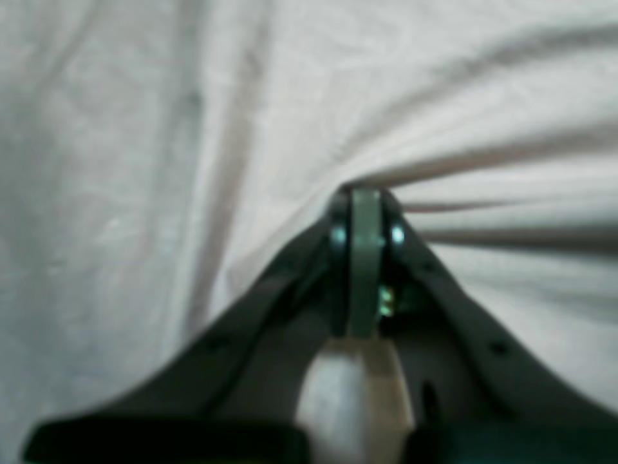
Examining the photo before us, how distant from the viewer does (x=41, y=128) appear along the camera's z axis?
13.4 cm

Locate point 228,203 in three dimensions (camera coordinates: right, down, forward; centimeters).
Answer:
(-2.7, -0.9, 12.3)

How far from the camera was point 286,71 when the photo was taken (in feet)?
0.402

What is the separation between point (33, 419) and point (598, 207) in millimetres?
207

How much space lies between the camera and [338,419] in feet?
0.384

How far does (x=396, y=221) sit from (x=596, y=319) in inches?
3.06

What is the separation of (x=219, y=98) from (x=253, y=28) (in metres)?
0.027

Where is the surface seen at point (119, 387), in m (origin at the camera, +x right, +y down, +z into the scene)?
(-0.064, 0.053, 0.129)

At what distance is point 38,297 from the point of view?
13.3cm

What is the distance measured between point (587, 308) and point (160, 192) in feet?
0.487

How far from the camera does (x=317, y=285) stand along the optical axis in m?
0.093

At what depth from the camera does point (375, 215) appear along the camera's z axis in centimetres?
9.9

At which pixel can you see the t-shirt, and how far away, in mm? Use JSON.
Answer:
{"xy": [517, 97], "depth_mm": 108}

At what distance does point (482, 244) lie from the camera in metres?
0.111

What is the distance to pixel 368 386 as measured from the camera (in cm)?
11.4
